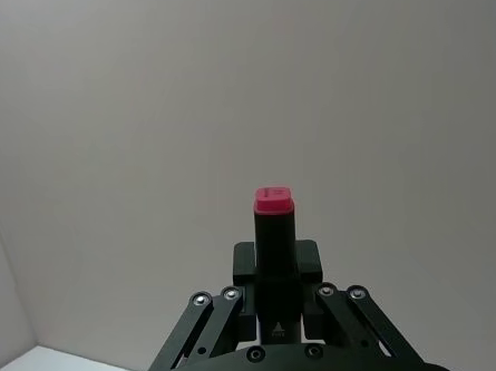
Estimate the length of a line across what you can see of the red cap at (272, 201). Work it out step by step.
Actual span ≈ 1.3 cm
Endpoints: (255, 201), (292, 201)
Span in the image = 292 - 255 = 37 px
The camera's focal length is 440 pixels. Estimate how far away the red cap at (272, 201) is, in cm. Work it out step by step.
Distance from the camera = focal length · actual span / span in the image = 440 · 1.3 / 37 = 15.5 cm
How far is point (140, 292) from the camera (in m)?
0.564
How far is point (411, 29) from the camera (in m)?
0.286
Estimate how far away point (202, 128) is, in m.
0.425
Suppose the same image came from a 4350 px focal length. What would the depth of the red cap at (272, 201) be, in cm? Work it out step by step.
Distance from the camera = focal length · actual span / span in the image = 4350 · 1.3 / 37 = 152.8 cm
